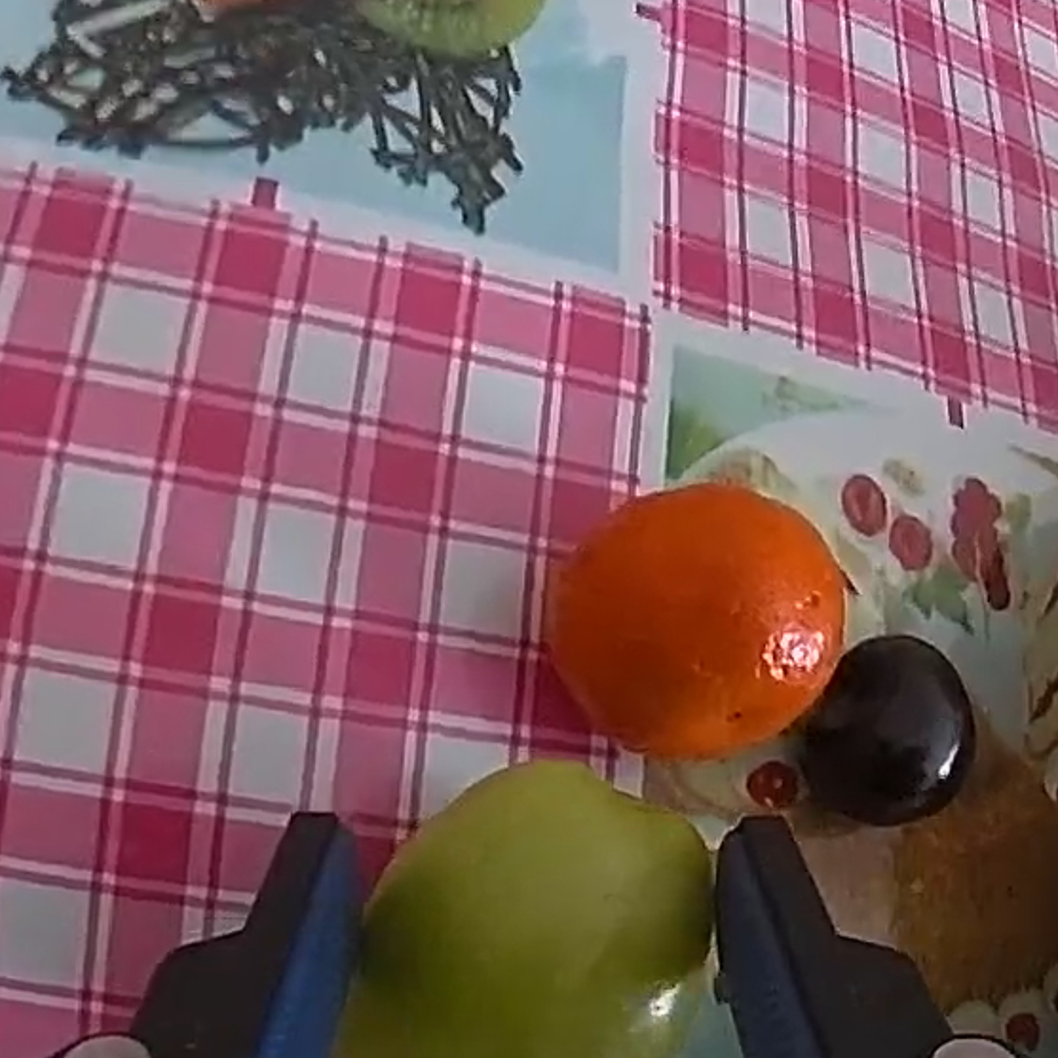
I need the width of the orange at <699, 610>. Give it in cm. Roughly 3.6 centimeters.
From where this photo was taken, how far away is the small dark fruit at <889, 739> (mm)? Roughly 156 millimeters.
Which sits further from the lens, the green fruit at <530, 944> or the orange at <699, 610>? The orange.
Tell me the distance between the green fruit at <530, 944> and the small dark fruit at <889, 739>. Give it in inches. I get 2.7 inches.
